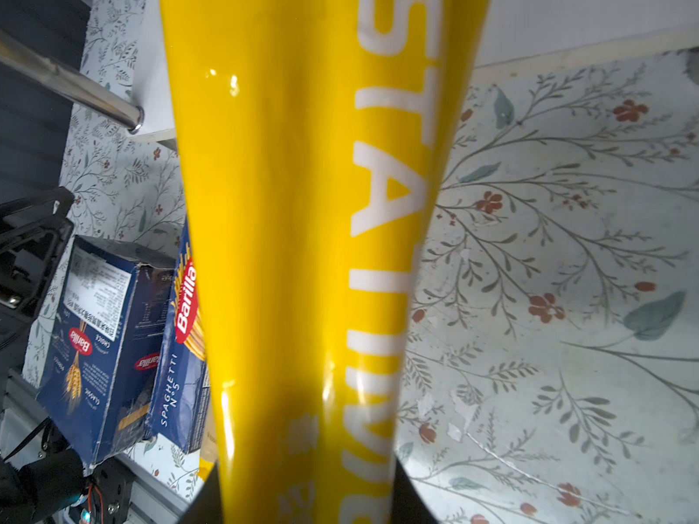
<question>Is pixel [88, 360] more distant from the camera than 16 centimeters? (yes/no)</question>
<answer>yes</answer>
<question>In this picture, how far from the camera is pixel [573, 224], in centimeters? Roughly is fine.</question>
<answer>21</answer>
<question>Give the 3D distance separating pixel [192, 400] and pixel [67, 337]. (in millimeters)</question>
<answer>171</answer>
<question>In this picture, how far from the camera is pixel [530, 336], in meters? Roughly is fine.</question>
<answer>0.22</answer>
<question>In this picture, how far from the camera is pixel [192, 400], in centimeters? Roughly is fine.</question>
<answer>27</answer>
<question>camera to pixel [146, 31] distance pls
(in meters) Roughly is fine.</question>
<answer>0.31</answer>
